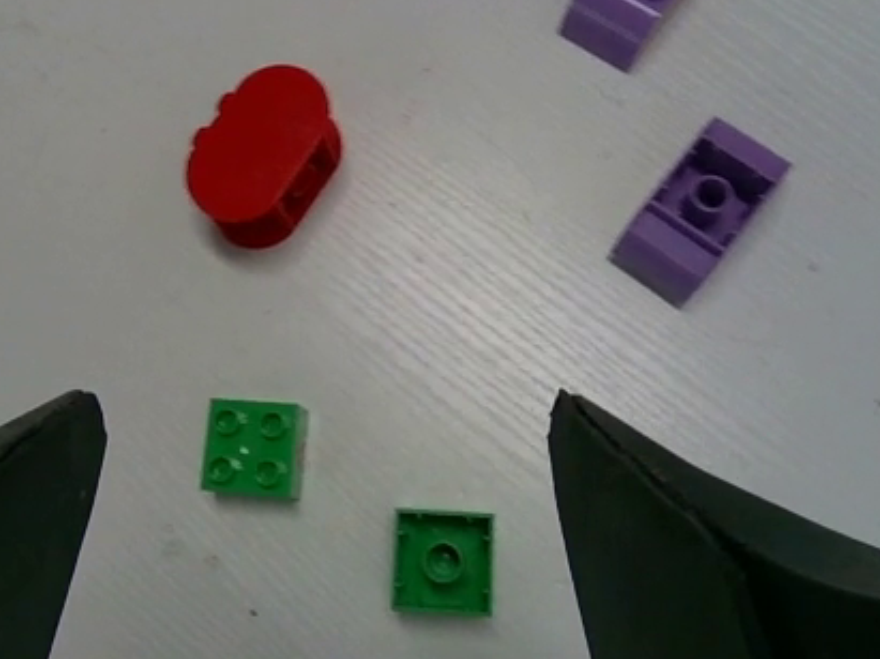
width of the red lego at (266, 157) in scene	1.8 inches
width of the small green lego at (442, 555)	1.2 inches
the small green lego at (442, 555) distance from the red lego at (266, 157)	5.8 inches
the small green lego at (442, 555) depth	10.6 inches
